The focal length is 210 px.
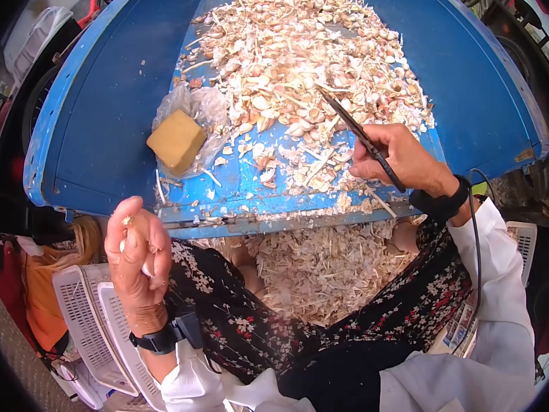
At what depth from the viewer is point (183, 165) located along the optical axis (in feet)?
1.108

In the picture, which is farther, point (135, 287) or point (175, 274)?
point (175, 274)

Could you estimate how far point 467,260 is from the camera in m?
0.203

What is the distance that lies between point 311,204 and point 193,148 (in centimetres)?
22.2

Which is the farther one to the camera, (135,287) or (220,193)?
(220,193)

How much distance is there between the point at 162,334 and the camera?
7.94 inches

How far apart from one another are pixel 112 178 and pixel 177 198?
132 millimetres

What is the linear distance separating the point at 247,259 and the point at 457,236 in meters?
0.554

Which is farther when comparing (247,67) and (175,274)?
(247,67)

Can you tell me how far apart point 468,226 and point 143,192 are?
19.48 inches

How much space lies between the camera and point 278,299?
2.079ft

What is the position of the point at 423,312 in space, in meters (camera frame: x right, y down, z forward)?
(0.254, 0.189, 0.262)

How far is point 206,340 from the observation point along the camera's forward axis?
269 millimetres

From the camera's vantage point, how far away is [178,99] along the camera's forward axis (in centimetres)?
33.2

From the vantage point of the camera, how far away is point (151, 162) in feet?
1.136

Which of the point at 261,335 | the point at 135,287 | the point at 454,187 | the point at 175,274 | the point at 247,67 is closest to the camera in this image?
the point at 135,287

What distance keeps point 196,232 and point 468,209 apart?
0.404 metres

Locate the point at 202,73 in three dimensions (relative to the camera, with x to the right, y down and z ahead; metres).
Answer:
(-0.172, -0.305, 0.398)

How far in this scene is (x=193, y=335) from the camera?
0.756ft

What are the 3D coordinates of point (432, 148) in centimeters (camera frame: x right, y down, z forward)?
(33.4, -11.9, 34.1)

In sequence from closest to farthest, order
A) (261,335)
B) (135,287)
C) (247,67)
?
(135,287)
(261,335)
(247,67)

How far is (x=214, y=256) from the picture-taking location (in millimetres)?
357

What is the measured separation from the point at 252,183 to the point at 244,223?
6.8 centimetres
